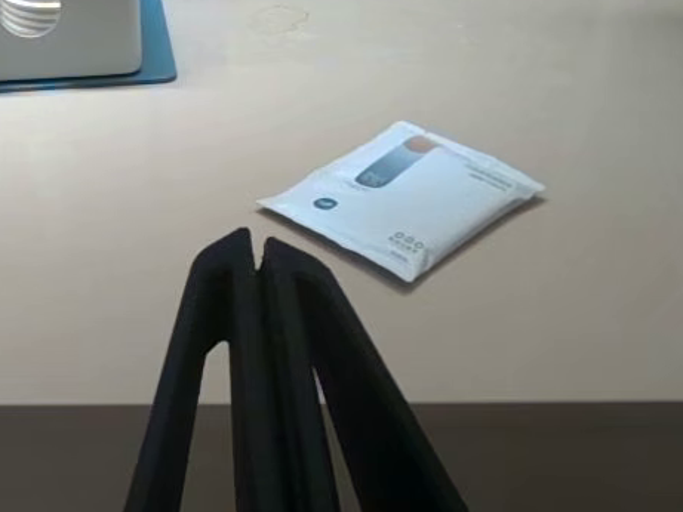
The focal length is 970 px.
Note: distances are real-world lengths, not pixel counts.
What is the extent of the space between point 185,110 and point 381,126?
12.1 centimetres

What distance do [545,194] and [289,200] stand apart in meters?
0.141

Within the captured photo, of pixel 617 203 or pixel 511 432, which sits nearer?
pixel 511 432

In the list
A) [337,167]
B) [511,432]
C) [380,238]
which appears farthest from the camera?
[337,167]

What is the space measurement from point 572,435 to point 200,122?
0.954 ft

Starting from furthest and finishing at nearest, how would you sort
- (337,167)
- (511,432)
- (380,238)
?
(337,167)
(380,238)
(511,432)

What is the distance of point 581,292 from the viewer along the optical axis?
1.586 ft

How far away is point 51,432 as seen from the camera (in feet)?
1.287

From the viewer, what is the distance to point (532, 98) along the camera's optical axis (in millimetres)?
644

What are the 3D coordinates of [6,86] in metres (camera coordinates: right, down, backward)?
(-0.219, -0.111, -0.609)

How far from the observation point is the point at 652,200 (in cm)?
55.4

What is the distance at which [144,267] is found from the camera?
1.533 feet

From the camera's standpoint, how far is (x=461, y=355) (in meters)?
0.437

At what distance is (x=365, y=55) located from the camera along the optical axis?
2.243 feet

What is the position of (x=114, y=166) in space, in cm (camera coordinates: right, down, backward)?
(-13.0, -5.1, -54.1)

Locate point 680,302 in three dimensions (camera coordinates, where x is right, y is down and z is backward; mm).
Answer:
(154, 23, -482)

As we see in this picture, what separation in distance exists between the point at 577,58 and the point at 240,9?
0.242m

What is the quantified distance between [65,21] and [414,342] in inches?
12.45

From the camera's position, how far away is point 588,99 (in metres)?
0.649

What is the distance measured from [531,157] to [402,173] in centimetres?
8.5

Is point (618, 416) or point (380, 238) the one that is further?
point (380, 238)

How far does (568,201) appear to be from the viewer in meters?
0.548
